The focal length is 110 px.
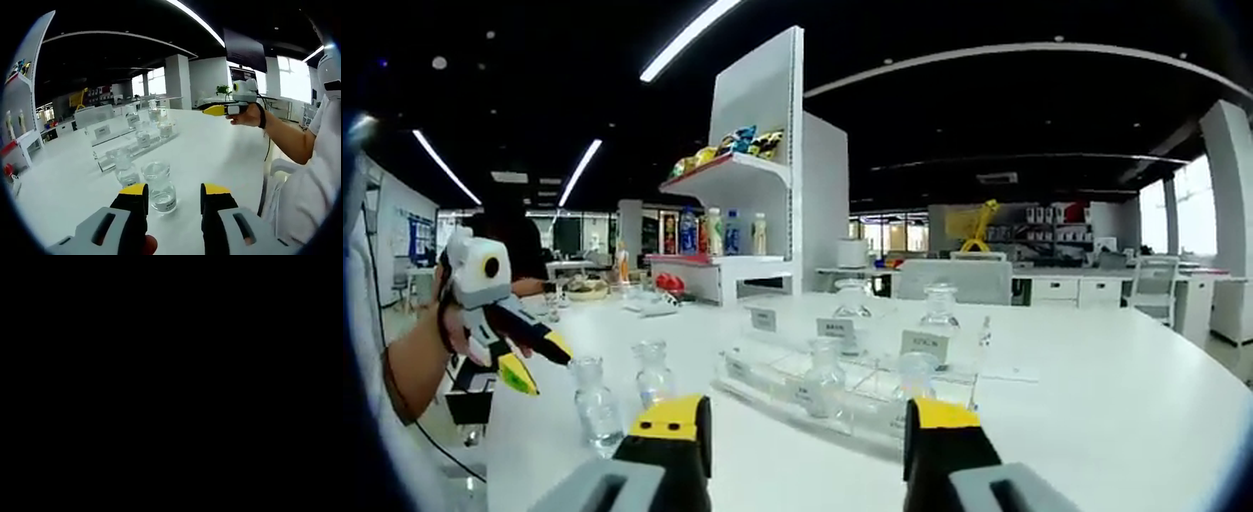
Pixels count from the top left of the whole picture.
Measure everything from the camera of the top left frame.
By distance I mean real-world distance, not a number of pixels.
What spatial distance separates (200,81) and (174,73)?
4.501 ft

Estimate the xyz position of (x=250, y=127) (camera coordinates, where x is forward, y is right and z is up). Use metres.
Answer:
(0.491, 0.401, 0.008)

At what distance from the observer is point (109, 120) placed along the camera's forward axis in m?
1.008

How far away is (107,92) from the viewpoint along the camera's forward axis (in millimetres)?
4952

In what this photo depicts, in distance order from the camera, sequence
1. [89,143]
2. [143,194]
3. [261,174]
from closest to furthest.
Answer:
1. [143,194]
2. [261,174]
3. [89,143]

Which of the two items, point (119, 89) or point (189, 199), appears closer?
point (189, 199)

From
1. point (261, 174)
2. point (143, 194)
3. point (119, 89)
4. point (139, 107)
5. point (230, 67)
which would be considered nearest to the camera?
point (143, 194)

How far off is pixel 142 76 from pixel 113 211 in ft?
20.872

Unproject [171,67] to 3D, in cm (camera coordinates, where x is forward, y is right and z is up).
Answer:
(407.0, -13.0, 252.1)

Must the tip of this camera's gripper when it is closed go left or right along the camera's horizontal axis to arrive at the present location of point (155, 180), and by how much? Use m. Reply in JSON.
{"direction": "left", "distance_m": 0.021}

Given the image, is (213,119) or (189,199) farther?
(213,119)

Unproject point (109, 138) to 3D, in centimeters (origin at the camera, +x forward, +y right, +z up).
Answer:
(30.9, -20.0, -3.0)

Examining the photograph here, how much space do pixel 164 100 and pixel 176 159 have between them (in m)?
3.007

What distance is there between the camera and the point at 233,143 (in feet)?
1.188

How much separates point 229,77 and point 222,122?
171.99 inches

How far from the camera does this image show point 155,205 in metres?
0.144

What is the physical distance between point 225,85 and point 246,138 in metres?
2.727

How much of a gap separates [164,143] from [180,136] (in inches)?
3.54

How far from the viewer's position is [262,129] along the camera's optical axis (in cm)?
44.5

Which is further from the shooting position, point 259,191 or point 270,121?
point 270,121

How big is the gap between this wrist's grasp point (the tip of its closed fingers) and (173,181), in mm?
121

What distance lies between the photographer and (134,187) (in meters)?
0.094

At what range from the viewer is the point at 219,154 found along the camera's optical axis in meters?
0.307

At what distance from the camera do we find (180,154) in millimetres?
335

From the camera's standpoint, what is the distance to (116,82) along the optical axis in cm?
515.7

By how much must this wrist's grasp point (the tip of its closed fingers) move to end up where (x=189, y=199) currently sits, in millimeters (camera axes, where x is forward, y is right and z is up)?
(51, 30, -78)

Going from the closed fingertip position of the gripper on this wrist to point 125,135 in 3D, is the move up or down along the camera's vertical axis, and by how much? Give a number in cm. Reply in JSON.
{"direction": "up", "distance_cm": 3.2}
